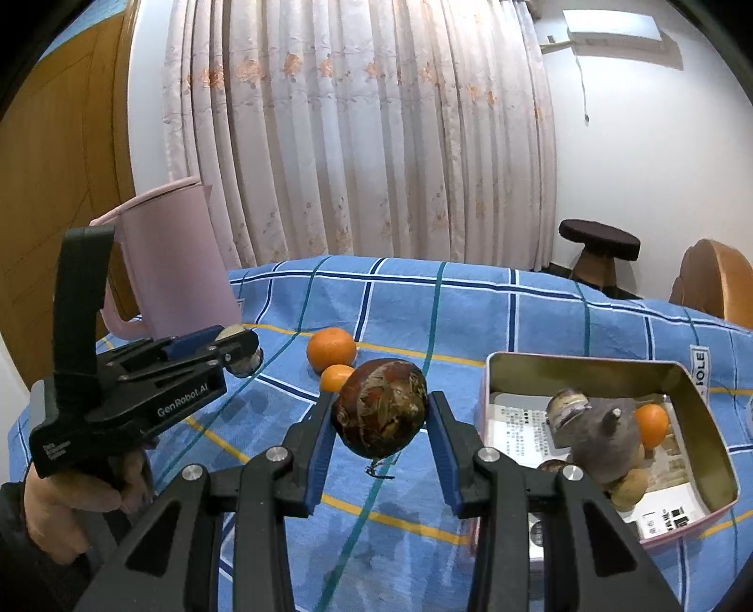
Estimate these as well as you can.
Operator: Am I right that the dark red-brown round fruit is wider than 3in?
Robot: no
Operator: What distance is the box from the camera at (inches)? Round it.
Robot: 8in
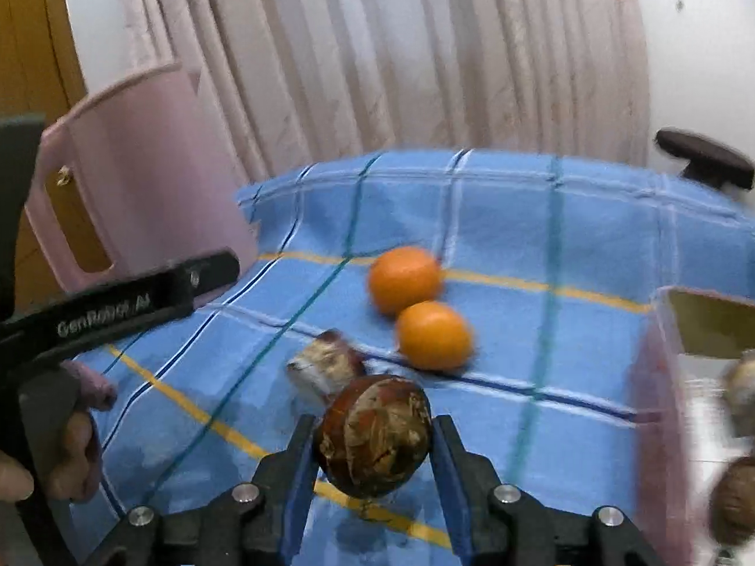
Operator: Am I right that the mottled brown fruit seen at (373,434) is wider than 2in?
Robot: no
Operator: What distance is the mottled brown fruit seen at (373,434) from the camera at (inches)? Round it.
Robot: 4in
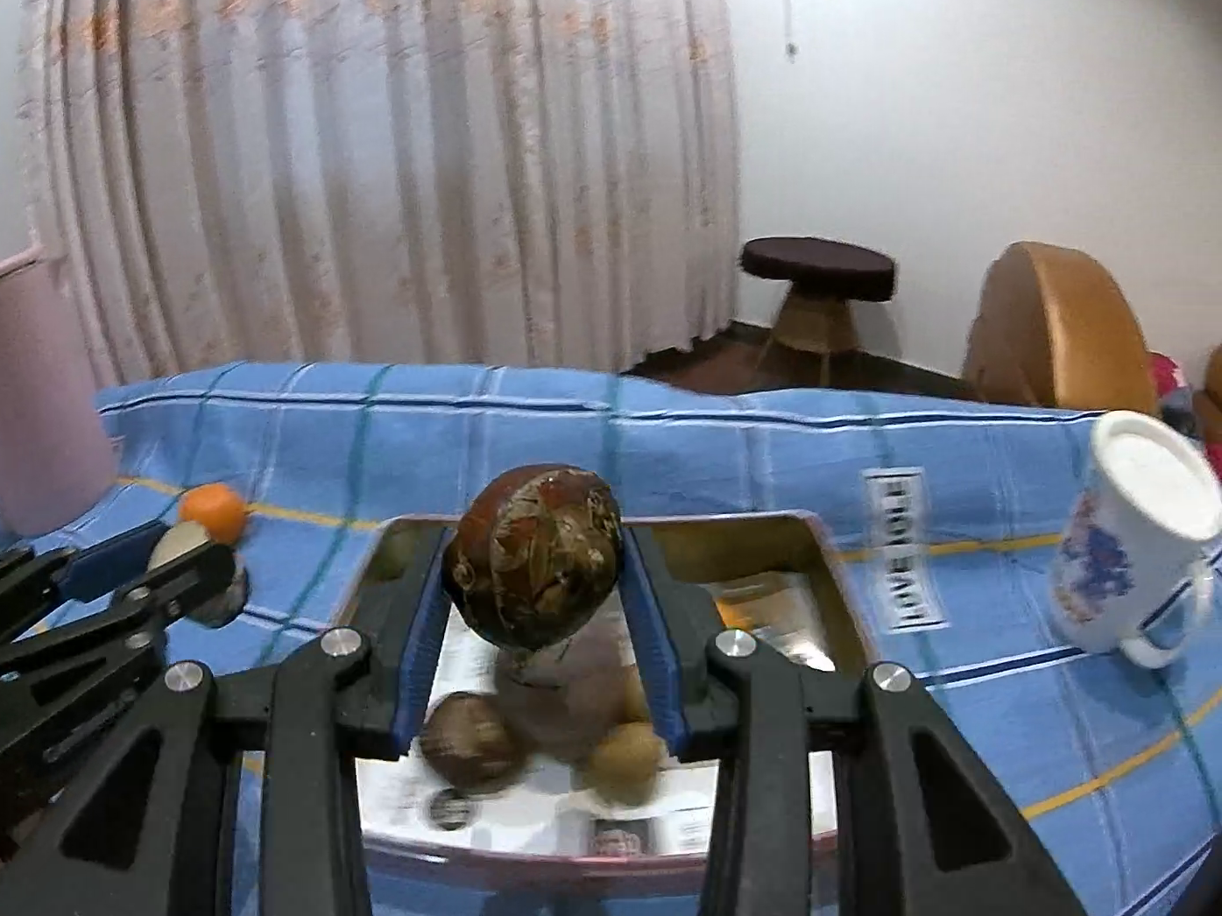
Operator: What distance is the stool from the camera at (inches)? Round it.
Robot: 62in
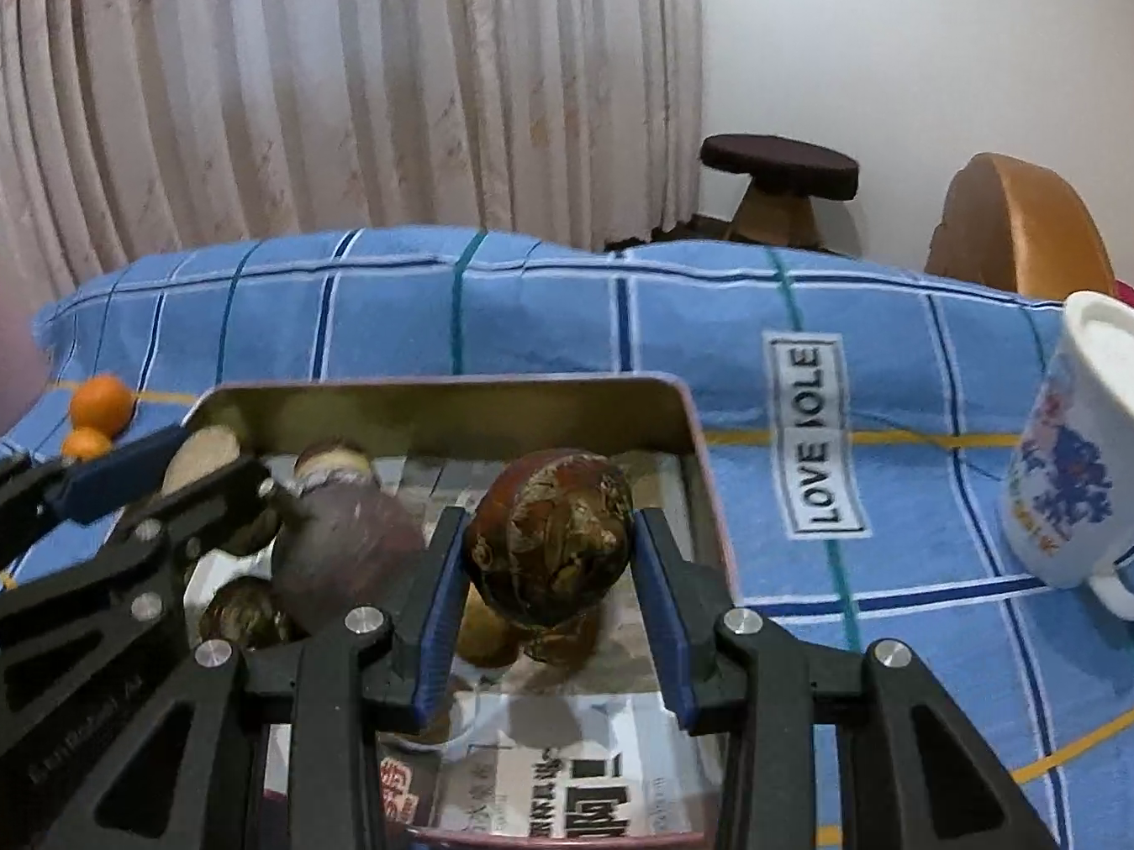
Operator: What distance is the stool from the camera at (inches)? Round it.
Robot: 59in
